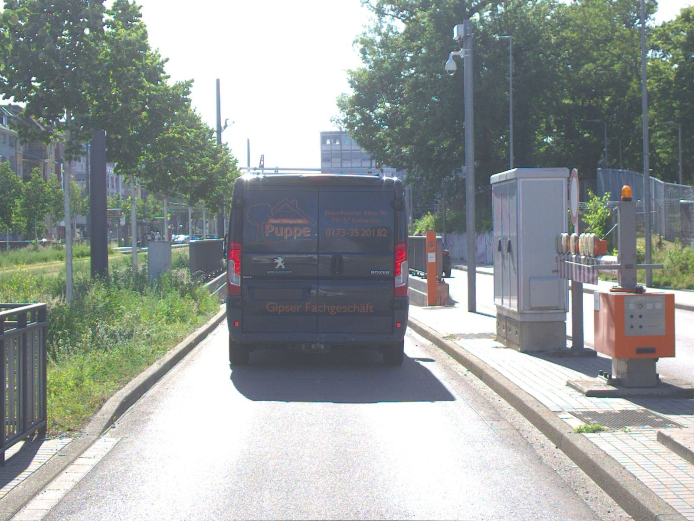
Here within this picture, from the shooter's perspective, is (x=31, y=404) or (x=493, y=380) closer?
(x=31, y=404)

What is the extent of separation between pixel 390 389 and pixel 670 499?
6.54 metres

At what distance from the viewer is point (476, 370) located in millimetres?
16098

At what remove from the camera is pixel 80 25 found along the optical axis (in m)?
23.8

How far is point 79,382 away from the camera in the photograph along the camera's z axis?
13245mm

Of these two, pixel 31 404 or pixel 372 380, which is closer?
pixel 31 404

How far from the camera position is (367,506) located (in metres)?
8.10

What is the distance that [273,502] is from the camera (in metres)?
8.14

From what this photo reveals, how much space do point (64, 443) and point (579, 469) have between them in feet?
11.4

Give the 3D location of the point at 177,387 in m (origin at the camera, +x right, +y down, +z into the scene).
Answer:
(-1.61, 1.20, 14.15)

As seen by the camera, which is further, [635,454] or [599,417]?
[599,417]

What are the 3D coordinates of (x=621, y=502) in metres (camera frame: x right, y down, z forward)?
(1.55, 1.36, 8.42)

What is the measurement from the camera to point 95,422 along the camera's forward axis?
11.1m

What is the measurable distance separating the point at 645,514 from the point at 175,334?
11.1 metres

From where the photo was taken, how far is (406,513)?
7903 mm

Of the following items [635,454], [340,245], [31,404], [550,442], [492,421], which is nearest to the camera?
[635,454]

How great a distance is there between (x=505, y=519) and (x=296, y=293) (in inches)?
329

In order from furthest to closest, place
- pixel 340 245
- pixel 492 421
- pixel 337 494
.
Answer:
pixel 340 245, pixel 492 421, pixel 337 494

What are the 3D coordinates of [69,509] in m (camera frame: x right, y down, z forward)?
(-1.50, 1.34, 8.02)

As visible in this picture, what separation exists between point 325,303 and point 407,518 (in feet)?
26.5

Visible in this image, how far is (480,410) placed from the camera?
12.4m

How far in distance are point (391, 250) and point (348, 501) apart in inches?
304

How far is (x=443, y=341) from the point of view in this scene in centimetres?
2021
